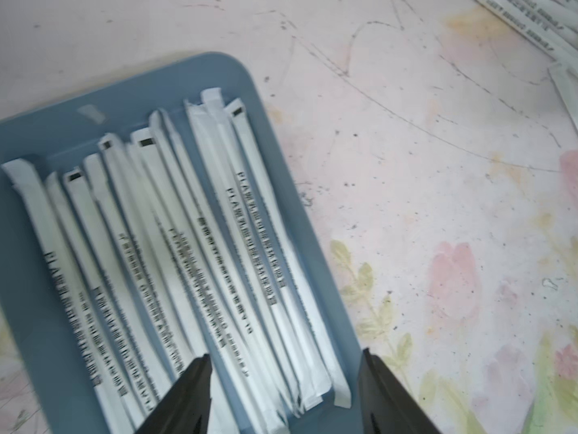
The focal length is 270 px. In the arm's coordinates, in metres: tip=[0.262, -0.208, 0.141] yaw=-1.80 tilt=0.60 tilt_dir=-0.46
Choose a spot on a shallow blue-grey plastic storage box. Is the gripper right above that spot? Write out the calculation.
Shallow blue-grey plastic storage box: at (50, 136)
Spot straight below the gripper: (264, 309)
Gap right in the image ≈ -0.143 m
Gap up in the image ≈ 0.110 m
Image right, in the arm's axes = (cos(yaw), sin(yaw)) = (cos(-1.80), sin(-1.80)) = (-0.227, -0.974)
Image up, in the arm's axes = (-sin(yaw), cos(yaw)) = (0.974, -0.227)
Move = gap right × image right + gap up × image up = -0.143 × (-0.227, -0.974) + 0.110 × (0.974, -0.227) = (0.140, 0.114) m
Goal = tip + move = (0.262, -0.208) + (0.140, 0.114) = (0.402, -0.094) m
Distance to move = √(0.140² + 0.114²) = 0.181 m
Lined up (within 0.02 m)? 0.181 ≥ 0.02, so no
